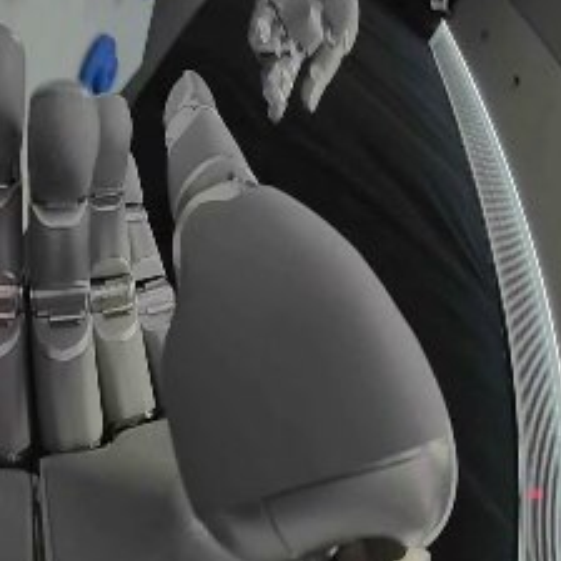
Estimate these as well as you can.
Looking at this photo, what's the depth of pixel (359, 73)?
=> 1.63 metres
Tell me the distance from the camera to pixel (459, 96).
=> 2.33 metres
Distance of pixel (487, 43) relative to pixel (447, 324)?
=> 1.98 metres
how far is pixel (459, 96) from pixel (439, 216) in real life
=> 1.36 metres
What's the z-distance of pixel (439, 216) from the camera?
=> 1.53 metres
What is the distance between the camera and pixel (502, 361)?
=> 1.44 metres
